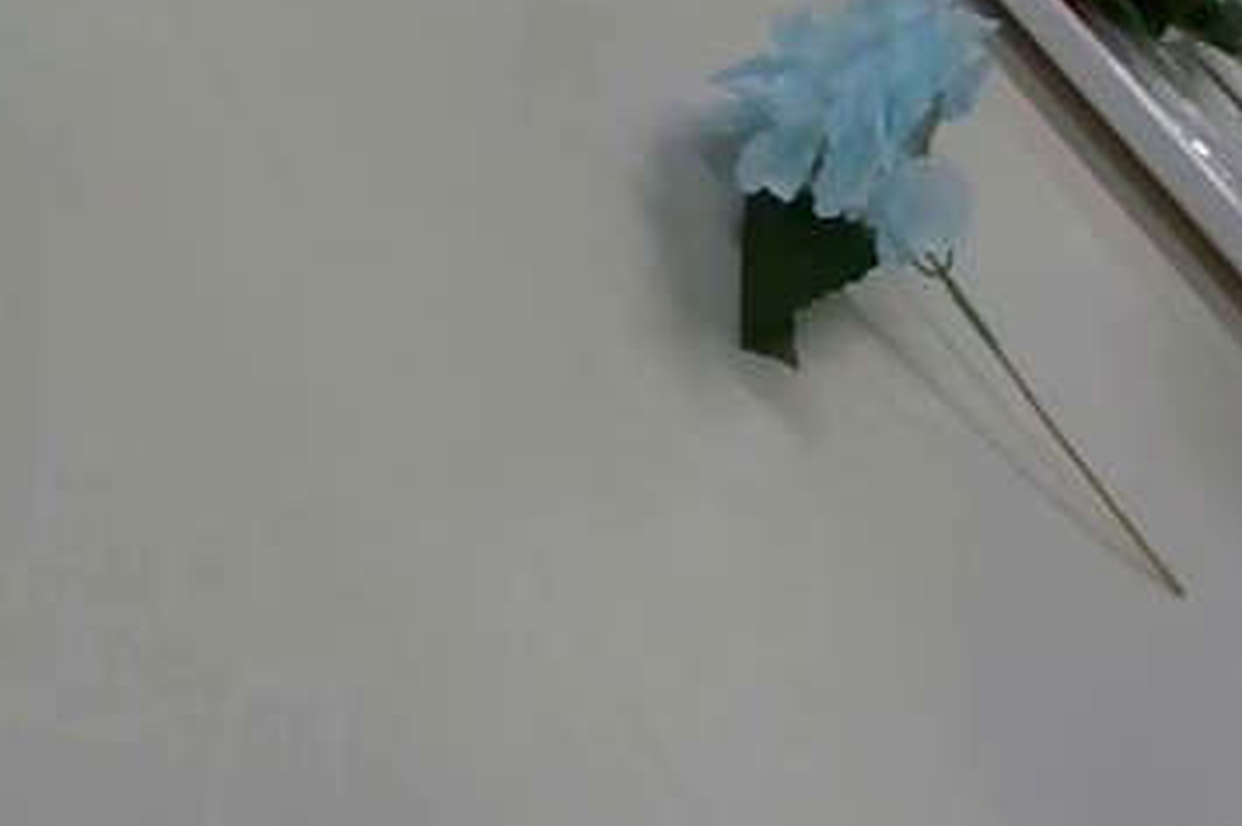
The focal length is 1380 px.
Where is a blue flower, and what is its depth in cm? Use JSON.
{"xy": [862, 113], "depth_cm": 48.6}
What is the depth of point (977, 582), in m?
0.500
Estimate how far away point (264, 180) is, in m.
0.445
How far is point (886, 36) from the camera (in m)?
0.508
